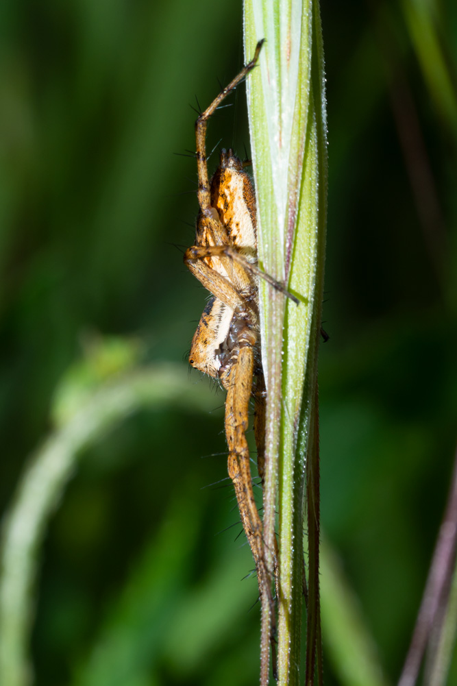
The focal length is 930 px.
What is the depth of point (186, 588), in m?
0.048
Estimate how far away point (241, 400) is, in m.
0.037
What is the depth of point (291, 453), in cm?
3.0
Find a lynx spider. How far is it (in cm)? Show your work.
Position in the image: (233, 316)
Edges: (258, 44), (270, 604)
Span in the image = √((270 - 258)² + (604 - 44)²) = 560 px
Actual span ≈ 2.4 cm
Depth = focal length · actual span / span in the image = 930 · 2.4 / 560 = 4.0 cm
